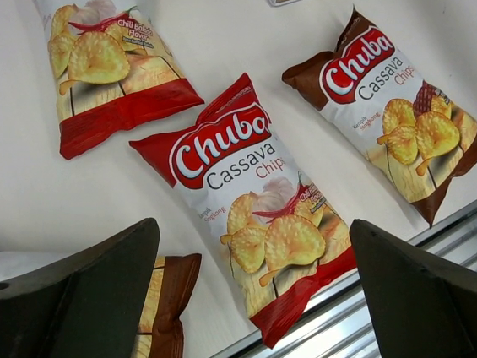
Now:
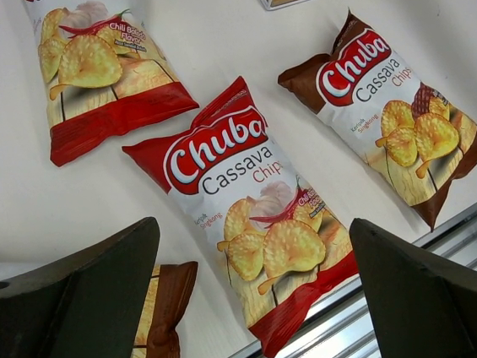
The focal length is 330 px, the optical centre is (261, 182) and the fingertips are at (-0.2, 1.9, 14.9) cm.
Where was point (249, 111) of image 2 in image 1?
[253, 107]
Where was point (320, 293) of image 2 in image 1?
[319, 286]
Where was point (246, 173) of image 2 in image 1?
[249, 169]
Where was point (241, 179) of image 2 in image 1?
[244, 175]
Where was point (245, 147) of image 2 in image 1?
[248, 143]
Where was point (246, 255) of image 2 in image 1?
[249, 248]
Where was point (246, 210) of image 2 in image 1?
[248, 205]
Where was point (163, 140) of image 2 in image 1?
[169, 135]
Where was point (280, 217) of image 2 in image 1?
[282, 212]
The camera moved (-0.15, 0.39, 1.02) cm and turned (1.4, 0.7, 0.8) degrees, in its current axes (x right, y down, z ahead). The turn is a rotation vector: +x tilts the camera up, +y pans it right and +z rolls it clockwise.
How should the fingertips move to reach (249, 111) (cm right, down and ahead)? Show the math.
Match in image 1: (253, 107)
Lens distortion: small
With the camera's turn undone = (253, 107) rotated by (-1.4, -0.7, -0.8) degrees = (248, 116)
Parallax in y = 116 − 111 = 5 px, too small to triangulate
Depth by eye ≈ 38.1 cm
Right of the camera = (x − centre x) × depth ÷ focal length = (249 − 261) × 38.1 ÷ 330 = -1.4 cm
Down from the camera = (y − centre y) × depth ÷ focal length = (111 − 182) × 38.1 ÷ 330 = -8.2 cm
From the fingertips = (right, down, depth) − fingertips = (-1.4, -8.2, 38.1) − (-0.2, 1.9, 14.9) = (-1.2, -10.1, 23.2) cm
Between the fingers? no
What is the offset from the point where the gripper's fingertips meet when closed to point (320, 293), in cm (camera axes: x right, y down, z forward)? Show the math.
Match in image 1: (319, 286)
Lens distortion: small
With the camera's turn undone = (319, 286) rotated by (-1.4, -0.7, -0.8) degrees = (317, 294)
Parallax in x = 317 − 320 = -3 px, too small to triangulate
Depth by eye ≈ 36.8 cm
Right of the camera = (x − centre x) × depth ÷ focal length = (320 − 261) × 36.8 ÷ 330 = 6.6 cm
Down from the camera = (y − centre y) × depth ÷ focal length = (293 − 182) × 36.8 ÷ 330 = 12.4 cm
From the fingertips = (right, down, depth) − fingertips = (6.6, 12.4, 36.8) − (-0.2, 1.9, 14.9) = (6.8, 10.5, 21.9) cm
Between the fingers? no
